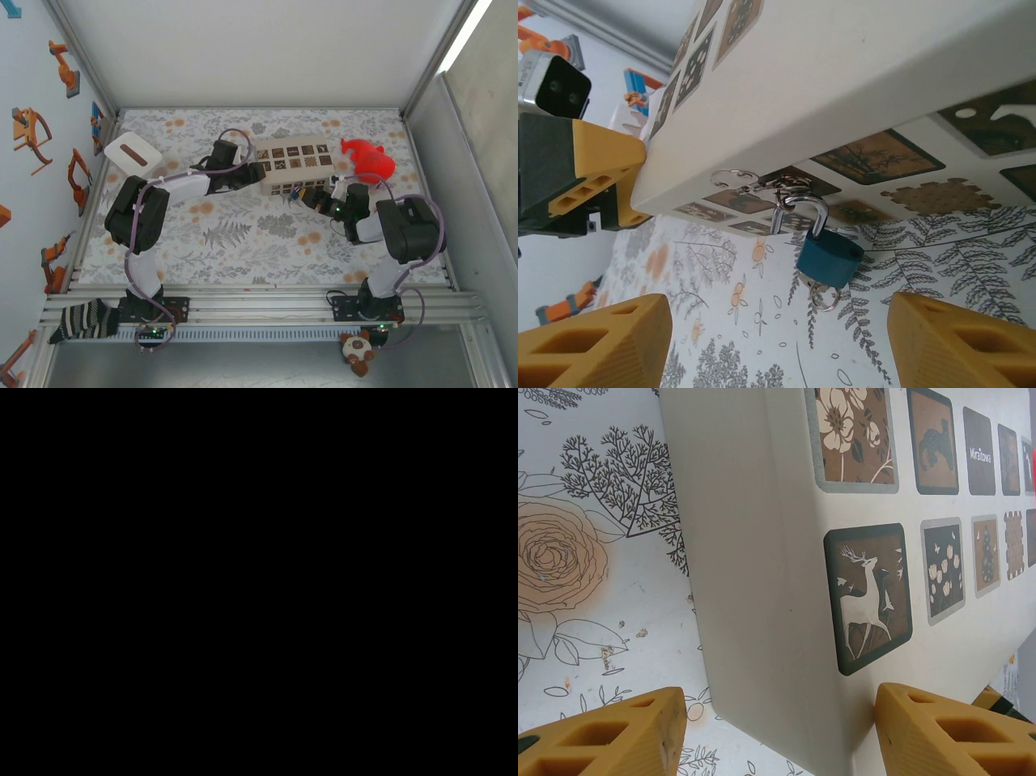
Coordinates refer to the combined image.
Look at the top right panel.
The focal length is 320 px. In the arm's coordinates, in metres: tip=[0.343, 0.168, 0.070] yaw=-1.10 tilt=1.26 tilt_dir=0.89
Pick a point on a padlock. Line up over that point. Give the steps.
Padlock: at (830, 255)
Where the gripper would land: (894, 331)
Error right in the picture ~ -0.007 m
Error up in the picture ~ 0.027 m
Picture right, in the arm's axes = (cos(yaw), sin(yaw)) = (cos(-1.10), sin(-1.10)) = (0.454, -0.891)
Picture up, in the arm's axes = (-sin(yaw), cos(yaw)) = (0.891, 0.454)
Move = error right * picture right + error up * picture up = -0.007 * (0.454, -0.891) + 0.027 * (0.891, 0.454) = (0.021, 0.018) m
New position = tip + move = (0.343, 0.168) + (0.021, 0.018) = (0.364, 0.186) m
Distance to move = sqrt(0.021**2 + 0.018**2) = 0.028 m
Lined up before moving (within 0.02 m)? 0.028 >= 0.02, so no
